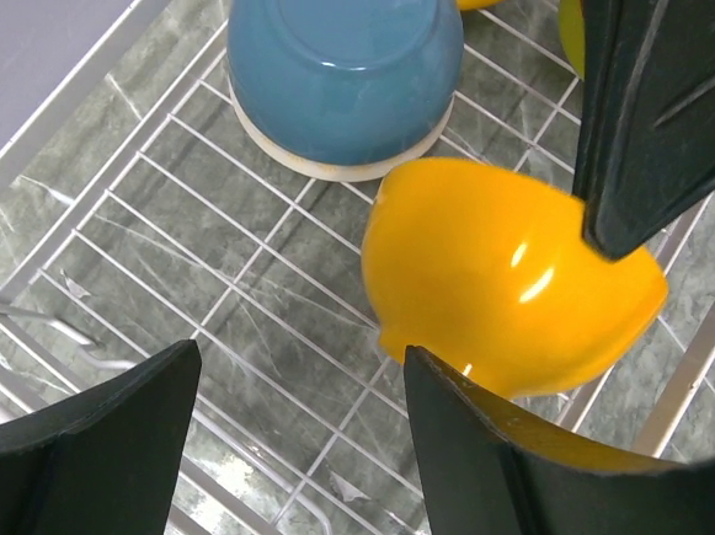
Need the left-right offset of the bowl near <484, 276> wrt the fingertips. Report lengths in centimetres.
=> The side offset from the fingertips to the bowl near <484, 276> works out to 5.5 cm right.
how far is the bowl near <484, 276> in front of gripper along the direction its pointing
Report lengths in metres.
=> Only counting the approach direction, the bowl near <484, 276> is forward of the fingertip plane by 0.016 m.
